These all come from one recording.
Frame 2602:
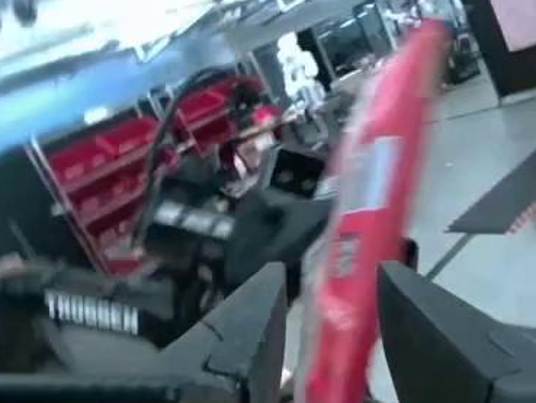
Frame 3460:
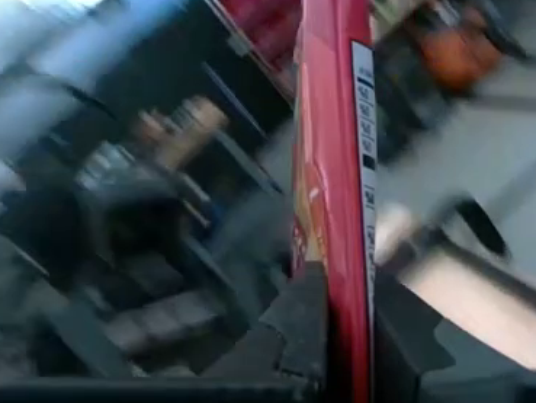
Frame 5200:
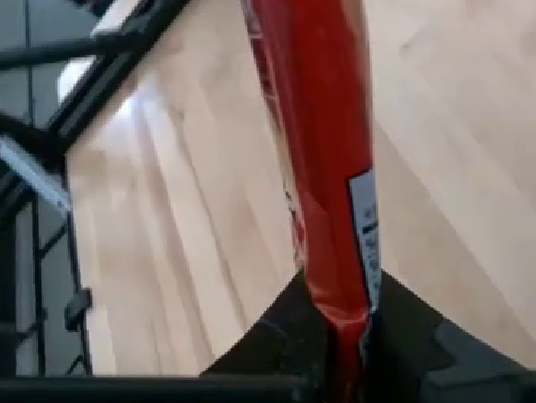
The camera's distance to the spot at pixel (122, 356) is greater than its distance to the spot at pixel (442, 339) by 0.44 m.
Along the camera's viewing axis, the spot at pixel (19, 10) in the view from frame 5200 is 3.73 m out.
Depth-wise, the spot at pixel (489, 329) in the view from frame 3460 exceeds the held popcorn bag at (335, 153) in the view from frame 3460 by 0.46 m.
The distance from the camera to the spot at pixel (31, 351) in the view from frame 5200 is 2.43 m.
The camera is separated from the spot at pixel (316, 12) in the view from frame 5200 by 0.06 m.
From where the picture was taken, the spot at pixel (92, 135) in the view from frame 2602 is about 3.89 m away.
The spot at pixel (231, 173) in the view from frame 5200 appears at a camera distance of 0.47 m.
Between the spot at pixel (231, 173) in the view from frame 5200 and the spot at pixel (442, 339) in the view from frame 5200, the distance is 0.41 m.
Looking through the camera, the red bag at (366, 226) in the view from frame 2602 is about 0.17 m away.
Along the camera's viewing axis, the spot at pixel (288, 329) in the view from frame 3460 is 0.07 m out.
